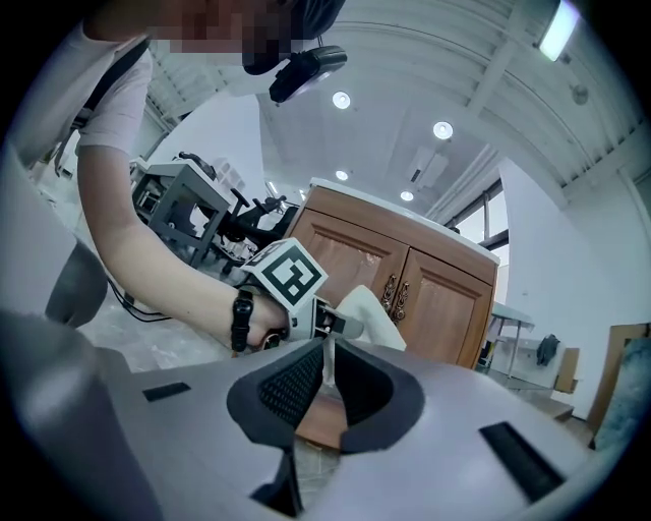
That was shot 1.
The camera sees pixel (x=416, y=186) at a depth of 5.7m.
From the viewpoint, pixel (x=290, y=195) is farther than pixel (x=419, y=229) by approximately 8.9m.
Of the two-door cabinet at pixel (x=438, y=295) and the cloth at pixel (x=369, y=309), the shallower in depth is the cloth.
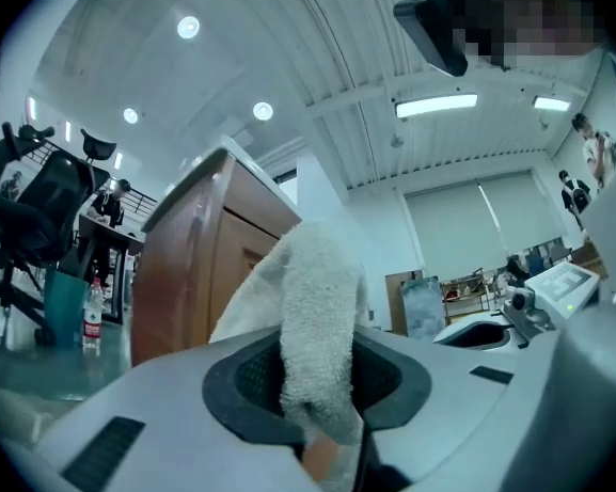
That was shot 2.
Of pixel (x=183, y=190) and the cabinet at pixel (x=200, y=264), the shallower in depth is the cabinet at pixel (x=200, y=264).
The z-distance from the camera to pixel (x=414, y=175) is 3.0m.
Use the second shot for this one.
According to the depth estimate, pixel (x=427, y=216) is 2.9m from the camera.
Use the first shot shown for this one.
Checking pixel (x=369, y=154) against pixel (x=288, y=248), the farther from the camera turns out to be pixel (x=369, y=154).
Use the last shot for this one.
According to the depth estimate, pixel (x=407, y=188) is 3.1m from the camera.
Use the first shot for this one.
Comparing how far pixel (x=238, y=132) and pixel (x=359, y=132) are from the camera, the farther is pixel (x=359, y=132).
